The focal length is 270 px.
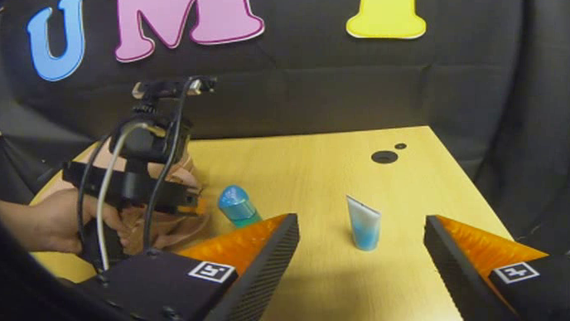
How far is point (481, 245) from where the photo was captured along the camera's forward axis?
3.50 inches

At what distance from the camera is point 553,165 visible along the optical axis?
1.298 feet

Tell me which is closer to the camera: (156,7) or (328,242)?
(328,242)

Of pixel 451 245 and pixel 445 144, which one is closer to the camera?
pixel 451 245

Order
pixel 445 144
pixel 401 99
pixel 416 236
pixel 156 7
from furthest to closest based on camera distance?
pixel 445 144 → pixel 401 99 → pixel 156 7 → pixel 416 236

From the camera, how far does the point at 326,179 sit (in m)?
0.494

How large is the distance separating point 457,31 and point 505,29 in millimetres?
150

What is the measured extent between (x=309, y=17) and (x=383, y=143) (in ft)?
1.151

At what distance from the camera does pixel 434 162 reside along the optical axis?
1.518 feet

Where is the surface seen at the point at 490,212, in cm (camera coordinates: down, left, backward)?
(11.2, -31.3, -31.8)

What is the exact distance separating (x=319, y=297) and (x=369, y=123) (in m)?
0.466

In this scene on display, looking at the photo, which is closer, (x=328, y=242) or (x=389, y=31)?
(x=328, y=242)

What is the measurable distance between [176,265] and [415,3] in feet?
1.880

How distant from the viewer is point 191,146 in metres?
0.701

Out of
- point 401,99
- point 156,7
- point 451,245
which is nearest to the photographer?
point 451,245

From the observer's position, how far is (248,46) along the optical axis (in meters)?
0.480

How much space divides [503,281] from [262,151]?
1.912 feet

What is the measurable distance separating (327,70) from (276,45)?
0.405 feet

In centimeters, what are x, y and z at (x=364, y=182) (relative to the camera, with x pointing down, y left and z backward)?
(4.9, -14.3, -46.2)

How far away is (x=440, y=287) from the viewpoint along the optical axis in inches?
9.82

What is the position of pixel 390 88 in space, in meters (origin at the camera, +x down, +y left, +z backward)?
(-0.178, -0.228, -0.519)

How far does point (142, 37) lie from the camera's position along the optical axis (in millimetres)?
459

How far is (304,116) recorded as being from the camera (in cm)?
59.4
